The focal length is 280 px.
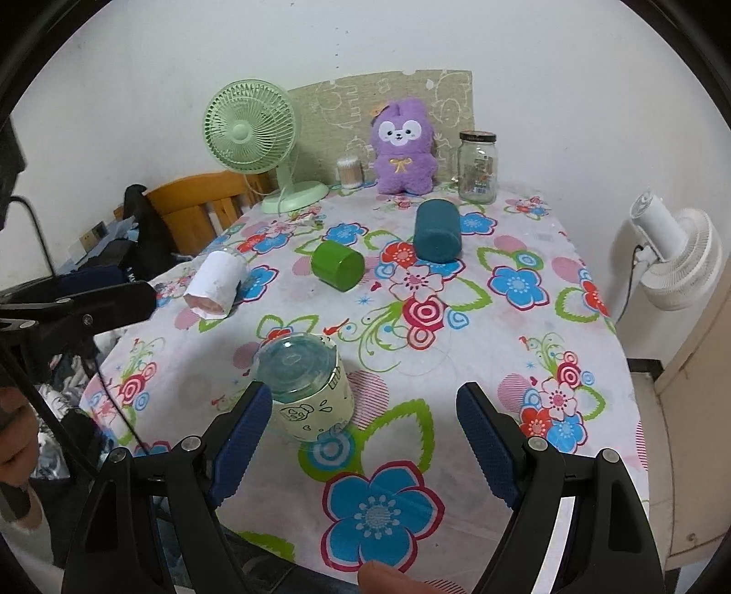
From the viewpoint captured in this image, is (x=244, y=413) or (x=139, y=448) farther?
(x=139, y=448)

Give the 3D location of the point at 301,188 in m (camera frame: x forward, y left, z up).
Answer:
(0.642, 0.156, 0.306)

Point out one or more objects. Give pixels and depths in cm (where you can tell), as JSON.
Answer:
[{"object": "green cup", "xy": [336, 264], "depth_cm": 31.8}, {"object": "dark teal cup", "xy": [437, 230], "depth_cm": 33.3}, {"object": "white cup", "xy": [215, 283], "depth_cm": 31.9}, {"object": "glass cup", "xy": [307, 389]}, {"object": "flowery table", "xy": [457, 365], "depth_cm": 24.4}]

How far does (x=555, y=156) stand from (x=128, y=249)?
4.357ft

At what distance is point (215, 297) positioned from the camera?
1.035 feet

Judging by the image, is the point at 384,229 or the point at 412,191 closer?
the point at 384,229

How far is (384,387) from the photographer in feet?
0.79

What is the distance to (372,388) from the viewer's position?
0.791ft

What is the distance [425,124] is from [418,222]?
303 mm

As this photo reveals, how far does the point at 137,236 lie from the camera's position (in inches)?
29.32

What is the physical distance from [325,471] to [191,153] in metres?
0.99

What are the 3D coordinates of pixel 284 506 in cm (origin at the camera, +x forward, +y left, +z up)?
(16.9, 6.0, -14.7)

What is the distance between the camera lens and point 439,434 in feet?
0.66

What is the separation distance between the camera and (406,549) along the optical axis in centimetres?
13.6

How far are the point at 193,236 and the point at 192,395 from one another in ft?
2.93

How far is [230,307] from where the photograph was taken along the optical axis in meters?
0.35

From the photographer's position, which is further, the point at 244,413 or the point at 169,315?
the point at 169,315

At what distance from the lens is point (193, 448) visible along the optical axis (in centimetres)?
6.6
